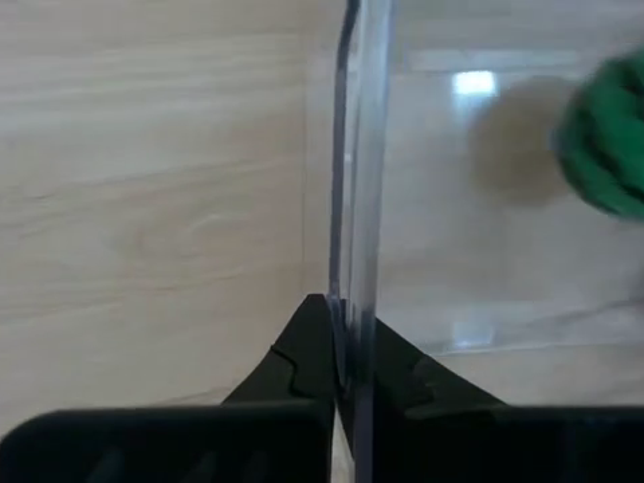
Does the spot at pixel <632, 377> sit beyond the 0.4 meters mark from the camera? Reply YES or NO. NO
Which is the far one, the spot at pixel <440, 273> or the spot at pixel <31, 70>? The spot at pixel <440, 273>
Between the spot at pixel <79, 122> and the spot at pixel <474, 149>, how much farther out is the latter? 0.042 meters
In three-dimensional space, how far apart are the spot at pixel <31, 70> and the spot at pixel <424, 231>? 0.172 meters
